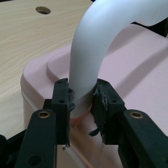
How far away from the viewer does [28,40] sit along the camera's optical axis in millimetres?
383

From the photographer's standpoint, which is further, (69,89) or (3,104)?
(3,104)

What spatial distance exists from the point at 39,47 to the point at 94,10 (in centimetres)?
32.8

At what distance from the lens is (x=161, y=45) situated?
9.30 inches

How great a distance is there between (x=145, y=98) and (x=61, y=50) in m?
0.11

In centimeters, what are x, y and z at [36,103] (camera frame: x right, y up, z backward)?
(-4.6, -1.9, -14.2)

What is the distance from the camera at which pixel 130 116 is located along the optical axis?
0.242 ft

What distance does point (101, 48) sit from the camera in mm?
86

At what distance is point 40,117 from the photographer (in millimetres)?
68

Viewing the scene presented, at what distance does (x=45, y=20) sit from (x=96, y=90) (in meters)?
0.43

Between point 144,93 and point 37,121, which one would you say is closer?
point 37,121

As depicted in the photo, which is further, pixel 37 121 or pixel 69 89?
pixel 69 89

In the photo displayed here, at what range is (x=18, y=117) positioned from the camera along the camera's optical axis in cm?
25.6

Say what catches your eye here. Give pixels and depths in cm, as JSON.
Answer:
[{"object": "pink lid", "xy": [143, 73], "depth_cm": 19.0}]

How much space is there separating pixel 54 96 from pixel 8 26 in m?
0.40

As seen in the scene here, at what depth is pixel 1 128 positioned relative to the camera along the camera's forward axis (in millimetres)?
237

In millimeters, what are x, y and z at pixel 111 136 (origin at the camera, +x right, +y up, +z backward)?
(15, -29, -84)

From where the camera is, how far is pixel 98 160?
9.5 cm
